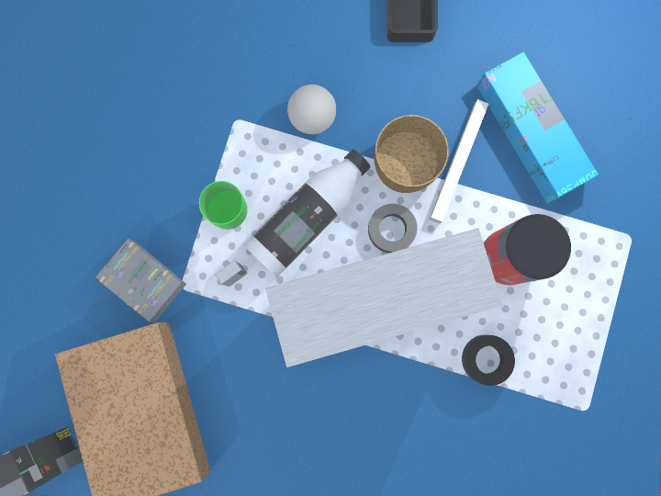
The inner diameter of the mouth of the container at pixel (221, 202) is 1.8 in.
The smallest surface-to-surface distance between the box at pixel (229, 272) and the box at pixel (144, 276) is 1.7 in.
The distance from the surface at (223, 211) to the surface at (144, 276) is 4.6 in.
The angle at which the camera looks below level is 84°.
